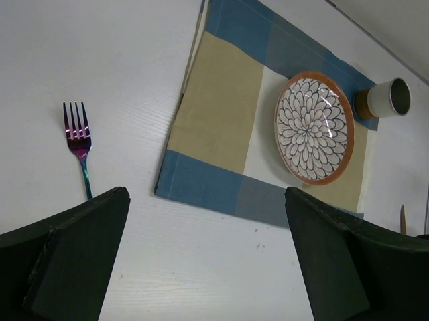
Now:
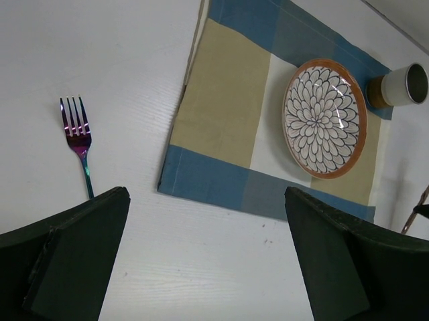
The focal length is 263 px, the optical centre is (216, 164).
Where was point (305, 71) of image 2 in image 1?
[296, 83]
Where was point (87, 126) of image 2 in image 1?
[87, 130]
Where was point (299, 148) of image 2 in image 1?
[291, 156]
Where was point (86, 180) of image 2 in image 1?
[86, 183]
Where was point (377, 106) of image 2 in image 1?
[364, 117]
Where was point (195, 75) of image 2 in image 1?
[192, 84]
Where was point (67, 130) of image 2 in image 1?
[68, 133]
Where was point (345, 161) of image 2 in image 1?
[334, 169]
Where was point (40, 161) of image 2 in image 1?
[41, 163]
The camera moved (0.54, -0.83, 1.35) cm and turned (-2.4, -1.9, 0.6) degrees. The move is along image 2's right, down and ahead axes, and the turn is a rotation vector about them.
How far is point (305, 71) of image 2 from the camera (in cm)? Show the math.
Match in image 1: (296, 83)
Lens distortion: small
Corrected for the turn = (296, 83) rotated by (2.4, 1.9, -0.6) degrees = (306, 69)
Shift in y = 69 - 71 = -2 px, too small to triangulate
Depth by eye: about 43.5 cm
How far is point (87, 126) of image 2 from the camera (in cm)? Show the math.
Match in image 1: (87, 130)
Lens distortion: small
Corrected for the turn = (87, 130) rotated by (2.4, 1.9, -0.6) degrees = (96, 121)
Shift in x = 96 - 87 = 9 px, too small to triangulate
Depth by eye: about 30.8 cm
